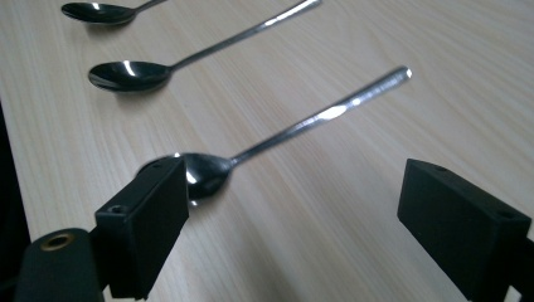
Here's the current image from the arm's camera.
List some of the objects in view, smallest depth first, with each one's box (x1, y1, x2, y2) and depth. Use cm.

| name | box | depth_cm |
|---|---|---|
| silver metal spoon | [139, 67, 412, 206] | 15.4 |
| silver metal spoon | [88, 0, 321, 92] | 18.4 |

